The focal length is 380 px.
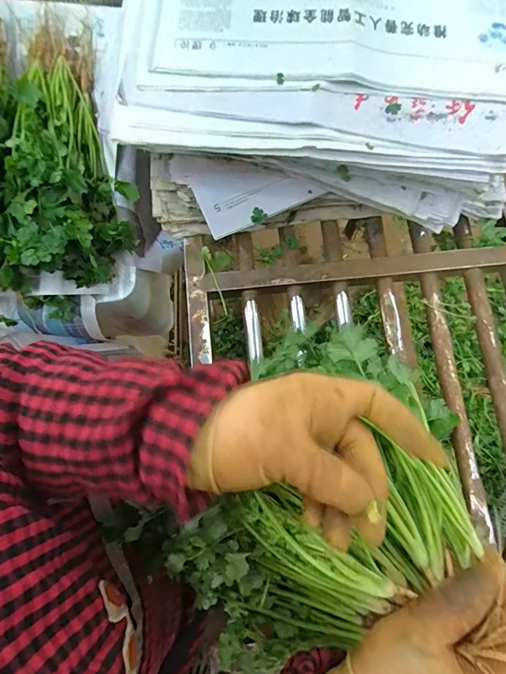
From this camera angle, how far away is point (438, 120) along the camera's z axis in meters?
0.371

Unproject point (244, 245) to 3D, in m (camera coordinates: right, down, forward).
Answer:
(-0.011, -0.122, 0.501)

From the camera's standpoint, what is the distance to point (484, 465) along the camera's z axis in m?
1.094

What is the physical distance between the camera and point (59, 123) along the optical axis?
0.448 metres

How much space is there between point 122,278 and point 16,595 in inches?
13.97

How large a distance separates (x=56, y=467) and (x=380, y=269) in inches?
16.43

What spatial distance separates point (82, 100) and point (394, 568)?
608mm

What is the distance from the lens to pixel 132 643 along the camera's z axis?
0.872 feet

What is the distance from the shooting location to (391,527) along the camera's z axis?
0.270 meters

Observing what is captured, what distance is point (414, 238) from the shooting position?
495 millimetres

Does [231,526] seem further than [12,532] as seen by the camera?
Yes

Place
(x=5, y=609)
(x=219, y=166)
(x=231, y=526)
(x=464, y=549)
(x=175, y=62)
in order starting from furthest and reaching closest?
(x=219, y=166) → (x=175, y=62) → (x=231, y=526) → (x=464, y=549) → (x=5, y=609)

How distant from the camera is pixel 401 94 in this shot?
0.374m

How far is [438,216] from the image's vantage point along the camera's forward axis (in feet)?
1.387

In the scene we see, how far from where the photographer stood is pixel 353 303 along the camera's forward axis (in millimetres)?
1305

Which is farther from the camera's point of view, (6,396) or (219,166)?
(219,166)

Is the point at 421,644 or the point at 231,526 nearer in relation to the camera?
the point at 421,644

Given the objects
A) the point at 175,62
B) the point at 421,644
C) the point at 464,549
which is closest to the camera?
the point at 421,644

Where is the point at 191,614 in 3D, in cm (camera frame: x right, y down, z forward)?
(-7.9, 35.8, 49.7)

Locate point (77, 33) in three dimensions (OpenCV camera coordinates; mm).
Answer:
(-232, -401, 498)

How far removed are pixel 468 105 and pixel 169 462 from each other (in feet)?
1.415

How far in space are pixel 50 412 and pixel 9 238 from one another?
0.808ft

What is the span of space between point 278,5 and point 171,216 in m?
0.245
